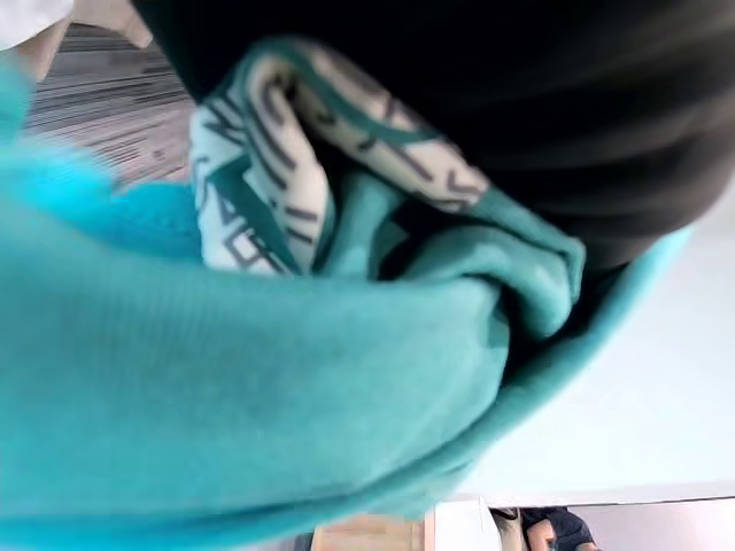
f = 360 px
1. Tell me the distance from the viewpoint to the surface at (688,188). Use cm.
The surface at (688,188) sits 6.8 cm from the camera.
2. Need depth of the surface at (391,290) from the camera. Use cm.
The surface at (391,290) is at a depth of 6.5 cm.
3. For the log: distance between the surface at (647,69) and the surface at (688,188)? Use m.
Going straight from the surface at (647,69) to the surface at (688,188) covers 0.028 m.
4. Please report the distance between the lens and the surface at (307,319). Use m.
In this image, the depth of the surface at (307,319) is roughly 0.061 m.
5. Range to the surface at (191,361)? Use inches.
The distance between the lens and the surface at (191,361) is 2.4 in.
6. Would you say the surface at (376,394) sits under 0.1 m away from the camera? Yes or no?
Yes
